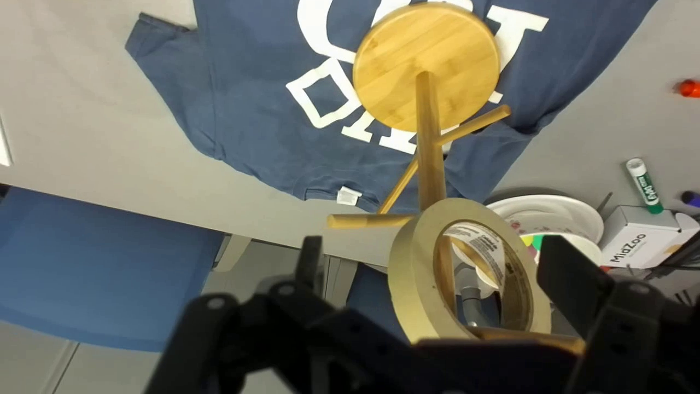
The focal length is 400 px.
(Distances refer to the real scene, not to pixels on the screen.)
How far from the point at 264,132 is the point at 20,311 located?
2.274 feet

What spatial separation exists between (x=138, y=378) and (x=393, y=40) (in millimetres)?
1530

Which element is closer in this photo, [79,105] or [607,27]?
[607,27]

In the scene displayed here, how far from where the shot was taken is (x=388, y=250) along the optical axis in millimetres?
770

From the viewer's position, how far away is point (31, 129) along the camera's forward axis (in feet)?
1.986

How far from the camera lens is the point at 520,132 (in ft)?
1.577

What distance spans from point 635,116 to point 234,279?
154.3cm

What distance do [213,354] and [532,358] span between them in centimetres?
7.2

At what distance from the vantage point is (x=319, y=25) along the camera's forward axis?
427mm

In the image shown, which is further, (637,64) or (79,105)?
(79,105)

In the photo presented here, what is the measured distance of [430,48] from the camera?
42.0 cm

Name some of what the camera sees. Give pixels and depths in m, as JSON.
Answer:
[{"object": "tape", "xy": [410, 284], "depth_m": 0.222}]

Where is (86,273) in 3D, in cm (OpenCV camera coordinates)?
(-57.9, 16.6, 87.8)

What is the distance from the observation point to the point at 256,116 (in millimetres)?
541

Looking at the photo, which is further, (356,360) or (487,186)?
(487,186)

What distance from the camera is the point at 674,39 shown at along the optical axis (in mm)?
399

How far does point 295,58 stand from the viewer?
46.5 centimetres

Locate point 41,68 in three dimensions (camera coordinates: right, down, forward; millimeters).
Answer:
(-398, -166, 516)
